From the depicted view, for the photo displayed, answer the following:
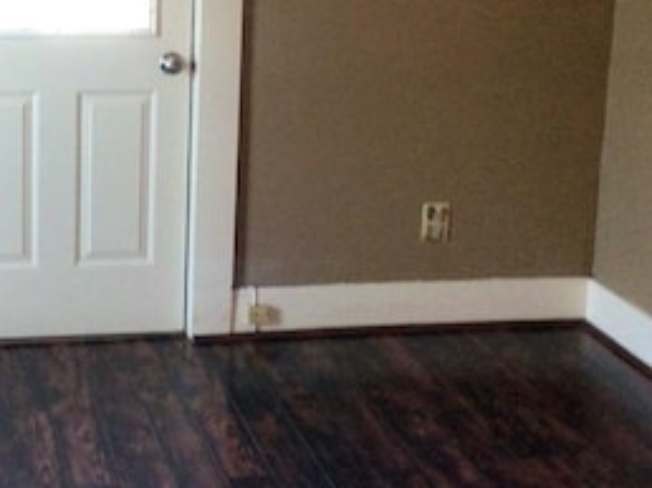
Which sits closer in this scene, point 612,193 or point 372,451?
point 372,451

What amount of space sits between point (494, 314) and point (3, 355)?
1.51 meters

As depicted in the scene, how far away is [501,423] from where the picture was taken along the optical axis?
12.3 ft

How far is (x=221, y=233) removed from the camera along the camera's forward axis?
13.3 ft

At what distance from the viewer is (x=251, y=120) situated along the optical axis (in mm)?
4035

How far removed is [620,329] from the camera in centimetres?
433

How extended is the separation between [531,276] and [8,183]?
5.38 ft

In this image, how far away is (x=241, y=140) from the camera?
4.04 meters

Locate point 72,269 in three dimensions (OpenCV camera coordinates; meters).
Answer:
(-0.73, 0.08, 4.02)

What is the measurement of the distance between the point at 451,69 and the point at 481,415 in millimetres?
1037

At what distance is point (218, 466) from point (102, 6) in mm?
1322

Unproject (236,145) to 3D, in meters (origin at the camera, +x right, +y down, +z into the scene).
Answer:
(-0.26, -0.28, 4.02)

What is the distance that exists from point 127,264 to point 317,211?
58 cm

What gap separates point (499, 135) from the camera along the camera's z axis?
14.1 feet

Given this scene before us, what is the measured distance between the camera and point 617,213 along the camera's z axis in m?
4.34

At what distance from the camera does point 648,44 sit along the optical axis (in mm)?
4132

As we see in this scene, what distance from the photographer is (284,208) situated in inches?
163

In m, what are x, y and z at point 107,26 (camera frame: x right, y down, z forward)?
(-0.61, -0.61, 3.85)

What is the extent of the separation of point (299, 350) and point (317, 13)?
0.98m
